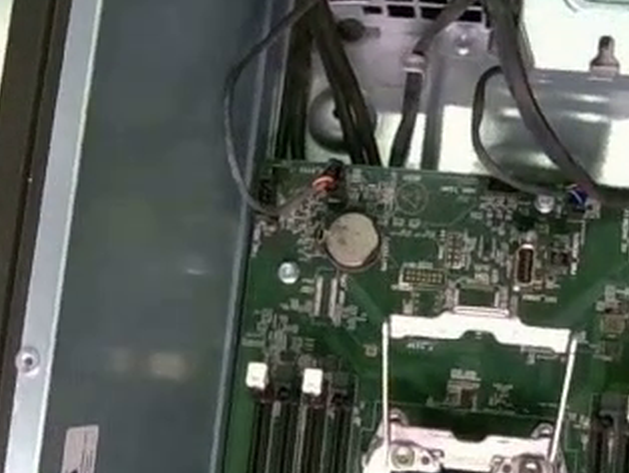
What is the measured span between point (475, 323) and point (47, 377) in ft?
0.556

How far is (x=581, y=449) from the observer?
0.898 feet

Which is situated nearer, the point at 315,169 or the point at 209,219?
the point at 209,219

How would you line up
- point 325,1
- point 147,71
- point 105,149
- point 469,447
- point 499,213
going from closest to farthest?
1. point 105,149
2. point 147,71
3. point 469,447
4. point 499,213
5. point 325,1

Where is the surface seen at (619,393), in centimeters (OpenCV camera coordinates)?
(11.1, 5.7, 27.5)

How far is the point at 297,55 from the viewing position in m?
0.338

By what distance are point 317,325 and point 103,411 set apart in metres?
0.111

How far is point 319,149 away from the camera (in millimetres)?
333

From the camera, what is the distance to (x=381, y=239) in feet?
0.993

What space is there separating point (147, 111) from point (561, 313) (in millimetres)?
162

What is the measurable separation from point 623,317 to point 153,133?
0.175 meters

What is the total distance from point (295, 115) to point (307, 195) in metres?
0.052

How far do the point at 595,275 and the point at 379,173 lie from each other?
0.091 m

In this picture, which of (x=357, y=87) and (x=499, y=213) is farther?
(x=357, y=87)

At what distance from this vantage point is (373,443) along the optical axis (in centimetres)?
28.7

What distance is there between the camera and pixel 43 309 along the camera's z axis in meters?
0.162

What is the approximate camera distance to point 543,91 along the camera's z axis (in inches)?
12.45

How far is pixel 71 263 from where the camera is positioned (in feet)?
0.545

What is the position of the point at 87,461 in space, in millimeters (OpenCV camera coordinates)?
(-56, 56, 200)

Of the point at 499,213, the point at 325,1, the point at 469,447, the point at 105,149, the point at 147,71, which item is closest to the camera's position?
the point at 105,149

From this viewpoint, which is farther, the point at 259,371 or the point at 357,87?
the point at 357,87

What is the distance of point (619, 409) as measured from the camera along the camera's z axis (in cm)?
26.4

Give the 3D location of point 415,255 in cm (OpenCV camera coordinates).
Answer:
(3.9, 0.7, 30.0)
